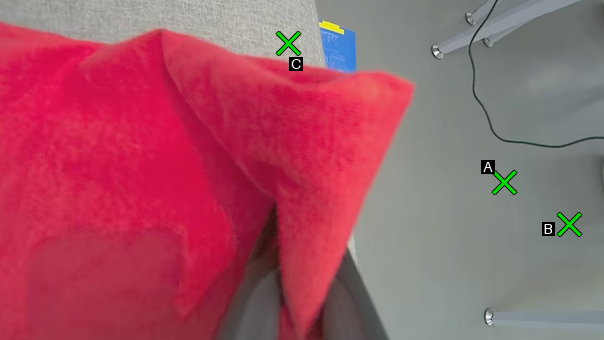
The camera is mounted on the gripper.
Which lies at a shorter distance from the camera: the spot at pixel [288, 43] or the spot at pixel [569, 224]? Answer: The spot at pixel [288, 43].
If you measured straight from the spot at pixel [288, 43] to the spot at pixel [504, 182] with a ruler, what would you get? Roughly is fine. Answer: 1.01 m.
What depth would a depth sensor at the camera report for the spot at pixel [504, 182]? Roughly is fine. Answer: 1.03 m.
